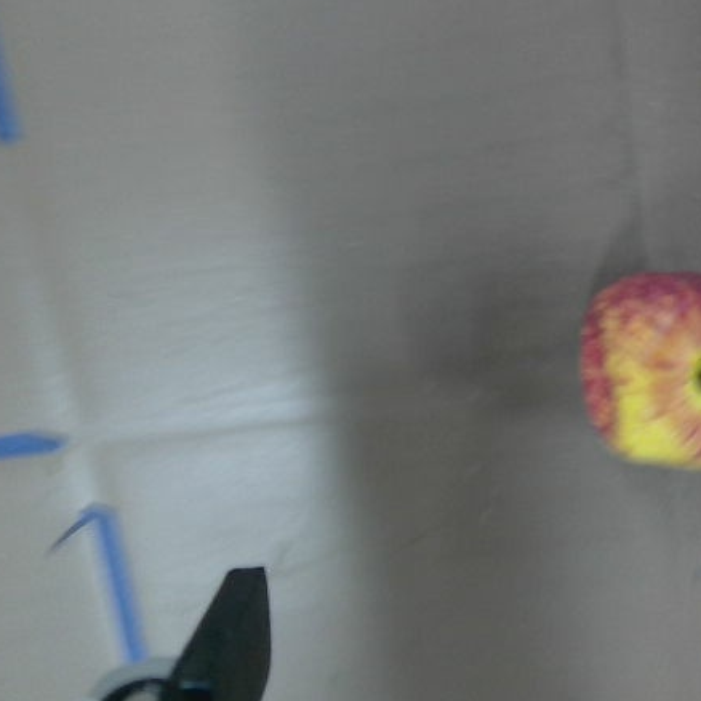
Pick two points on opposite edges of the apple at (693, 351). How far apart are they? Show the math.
True size ≈ 6.0 cm
Edges: (693, 272), (693, 468)
Size in the image = 468 - 272 = 196 px
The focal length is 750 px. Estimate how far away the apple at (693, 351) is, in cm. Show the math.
Depth = focal length · true size / size in the image = 750 · 6.0 / 196 = 23.0 cm
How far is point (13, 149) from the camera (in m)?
0.28
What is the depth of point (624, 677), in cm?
31.1
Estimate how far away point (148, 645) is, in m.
0.32
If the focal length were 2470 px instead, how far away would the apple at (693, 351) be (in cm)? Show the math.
Depth = focal length · true size / size in the image = 2470 · 6.0 / 196 = 75.6 cm
